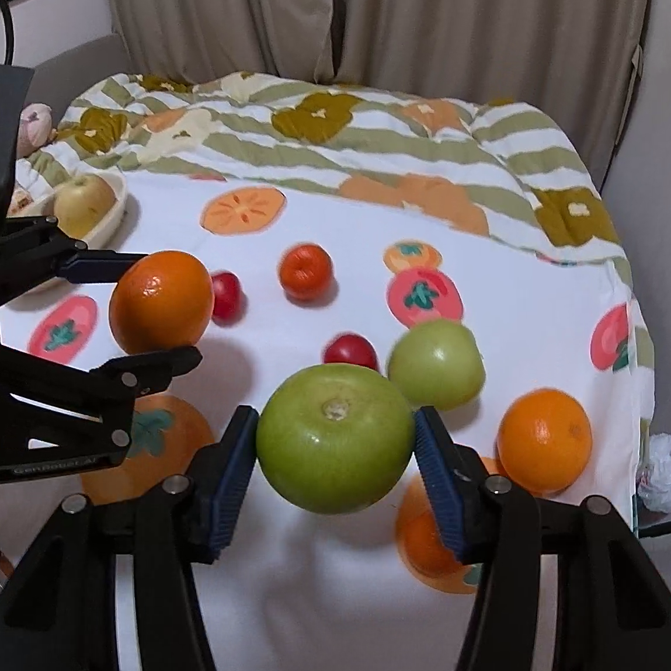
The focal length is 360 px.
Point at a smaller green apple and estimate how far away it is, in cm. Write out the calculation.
Pixel: (435, 364)
Edge pixels: (418, 324), (451, 410)
Span in pixels = sqrt((451 - 418)^2 + (410 - 324)^2) = 92 px
Real span: about 4.9 cm
Depth = focal length * real span / span in pixels = 360 * 4.9 / 92 = 19.2 cm
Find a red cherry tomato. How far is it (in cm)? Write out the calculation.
Pixel: (351, 350)
Edge pixels: (325, 346), (376, 354)
Span in pixels = sqrt((376 - 325)^2 + (354 - 346)^2) = 52 px
Real span: about 3.0 cm
Depth = focal length * real span / span in pixels = 360 * 3.0 / 52 = 20.8 cm
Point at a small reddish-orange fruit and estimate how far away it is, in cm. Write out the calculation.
Pixel: (305, 272)
Edge pixels: (302, 244), (308, 300)
Span in pixels = sqrt((308 - 302)^2 + (300 - 244)^2) = 56 px
Real span: about 3.9 cm
Depth = focal length * real span / span in pixels = 360 * 3.9 / 56 = 25.1 cm
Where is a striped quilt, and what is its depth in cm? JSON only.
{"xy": [390, 129], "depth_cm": 72.6}
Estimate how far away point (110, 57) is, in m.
1.039
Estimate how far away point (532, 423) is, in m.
0.157
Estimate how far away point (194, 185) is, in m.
0.368
